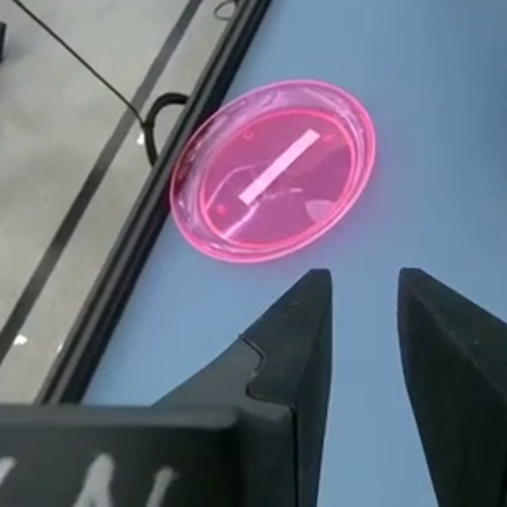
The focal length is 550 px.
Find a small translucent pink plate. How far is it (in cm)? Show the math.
Location: (273, 173)
Opposite edges: (197, 247), (348, 96)
Span in the image = sqrt((348 - 197)^2 + (247 - 96)^2) = 214 px
Physical span ≈ 15.7 cm
Distance from the camera = focal length * physical span / span in the image = 550 * 15.7 / 214 = 40.4 cm
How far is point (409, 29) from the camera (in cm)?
43.4
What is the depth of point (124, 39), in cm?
221.8
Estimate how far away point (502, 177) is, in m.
0.337
